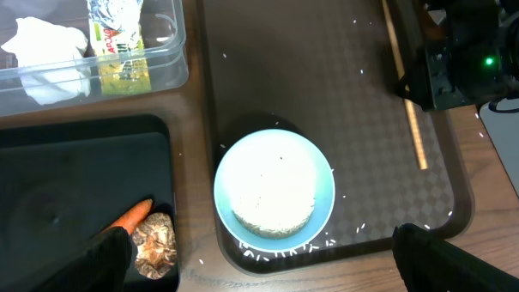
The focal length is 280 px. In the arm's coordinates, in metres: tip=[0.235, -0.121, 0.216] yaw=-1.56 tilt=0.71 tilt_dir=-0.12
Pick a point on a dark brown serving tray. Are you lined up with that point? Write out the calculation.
Dark brown serving tray: pixel (301, 76)
Where the gripper would land if it went straight down: (240, 220)
Error right in the picture: about 0.073 m
Error up in the picture: about 0.175 m
Picture right, in the arm's axes = (cos(yaw), sin(yaw)) = (cos(-1.56), sin(-1.56)) = (0.011, -1.000)
Picture up, in the arm's axes = (-sin(yaw), cos(yaw)) = (1.000, 0.011)
Move = error right * picture right + error up * picture up = 0.073 * (0.011, -1.000) + 0.175 * (1.000, 0.011) = (0.176, -0.071) m
New position = tip + move = (0.235, -0.121) + (0.176, -0.071) = (0.411, -0.192) m
Distance to move = sqrt(0.176^2 + (-0.071)^2) = 0.190 m
Lined up (within 0.02 m)? 0.190 >= 0.02, so no
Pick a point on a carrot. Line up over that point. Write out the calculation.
Carrot: pixel (135, 215)
Where the gripper would land if it went straight down: (240, 220)
Error right in the picture: about -0.106 m
Error up in the picture: about 0.005 m
Picture right, in the arm's axes = (cos(yaw), sin(yaw)) = (cos(-1.56), sin(-1.56)) = (0.011, -1.000)
Picture up, in the arm's axes = (-sin(yaw), cos(yaw)) = (1.000, 0.011)
Move = error right * picture right + error up * picture up = -0.106 * (0.011, -1.000) + 0.005 * (1.000, 0.011) = (0.004, 0.106) m
New position = tip + move = (0.235, -0.121) + (0.004, 0.106) = (0.239, -0.015) m
Distance to move = sqrt(0.004^2 + 0.106^2) = 0.106 m
Lined up before the move (within 0.02 m)? 0.106 >= 0.02, so no
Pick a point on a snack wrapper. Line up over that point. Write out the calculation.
Snack wrapper: pixel (115, 2)
Where the gripper would land if it went straight down: (240, 220)
Error right in the picture: about -0.134 m
Error up in the picture: about 0.212 m
Picture right, in the arm's axes = (cos(yaw), sin(yaw)) = (cos(-1.56), sin(-1.56)) = (0.011, -1.000)
Picture up, in the arm's axes = (-sin(yaw), cos(yaw)) = (1.000, 0.011)
Move = error right * picture right + error up * picture up = -0.134 * (0.011, -1.000) + 0.212 * (1.000, 0.011) = (0.211, 0.136) m
New position = tip + move = (0.235, -0.121) + (0.211, 0.136) = (0.446, 0.015) m
Distance to move = sqrt(0.211^2 + 0.136^2) = 0.251 m
Lined up before the move (within 0.02 m)? 0.251 >= 0.02, so no
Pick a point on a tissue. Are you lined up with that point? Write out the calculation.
Tissue: pixel (46, 43)
Where the gripper would land if it went straight down: (240, 220)
Error right in the picture: about -0.226 m
Error up in the picture: about 0.192 m
Picture right, in the arm's axes = (cos(yaw), sin(yaw)) = (cos(-1.56), sin(-1.56)) = (0.011, -1.000)
Picture up, in the arm's axes = (-sin(yaw), cos(yaw)) = (1.000, 0.011)
Move = error right * picture right + error up * picture up = -0.226 * (0.011, -1.000) + 0.192 * (1.000, 0.011) = (0.190, 0.228) m
New position = tip + move = (0.235, -0.121) + (0.190, 0.228) = (0.425, 0.107) m
Distance to move = sqrt(0.190^2 + 0.228^2) = 0.297 m
Lined up (within 0.02 m)? 0.297 >= 0.02, so no
